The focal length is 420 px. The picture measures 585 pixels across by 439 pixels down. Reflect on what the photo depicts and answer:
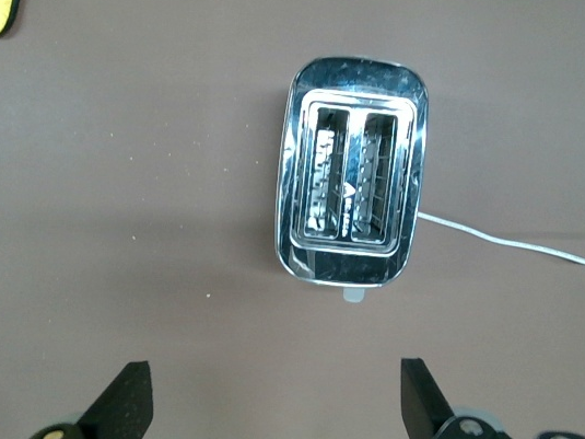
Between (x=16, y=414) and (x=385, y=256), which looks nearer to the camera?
(x=385, y=256)

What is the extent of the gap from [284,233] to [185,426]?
1.399 ft

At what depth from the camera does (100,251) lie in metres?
0.656

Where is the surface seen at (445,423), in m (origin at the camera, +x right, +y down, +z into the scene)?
(0.041, 0.054, 0.111)

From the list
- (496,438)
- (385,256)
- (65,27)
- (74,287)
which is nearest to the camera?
(496,438)

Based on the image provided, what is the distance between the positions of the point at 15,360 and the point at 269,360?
40.4 cm

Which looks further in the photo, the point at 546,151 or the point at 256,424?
the point at 256,424

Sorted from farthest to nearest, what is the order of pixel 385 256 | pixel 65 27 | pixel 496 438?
pixel 65 27 > pixel 385 256 > pixel 496 438

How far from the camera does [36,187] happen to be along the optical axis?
0.645 meters

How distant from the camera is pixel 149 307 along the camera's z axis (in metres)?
0.667

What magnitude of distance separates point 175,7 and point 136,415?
1.988ft

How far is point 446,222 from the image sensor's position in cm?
63.6

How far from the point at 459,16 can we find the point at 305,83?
12.36 inches

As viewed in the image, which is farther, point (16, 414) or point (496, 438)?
point (16, 414)

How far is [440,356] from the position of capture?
667 millimetres

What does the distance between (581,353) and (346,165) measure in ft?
1.735

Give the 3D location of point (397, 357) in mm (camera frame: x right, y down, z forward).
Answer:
(167, 219, 669)

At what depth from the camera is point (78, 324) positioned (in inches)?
26.50

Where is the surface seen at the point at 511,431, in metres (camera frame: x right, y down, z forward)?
(0.358, 0.347, 0.681)

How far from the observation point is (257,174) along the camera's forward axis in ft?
2.083

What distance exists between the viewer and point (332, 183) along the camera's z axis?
1.598 feet

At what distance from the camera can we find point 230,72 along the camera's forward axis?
61.5 cm

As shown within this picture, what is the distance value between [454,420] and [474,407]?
672 mm
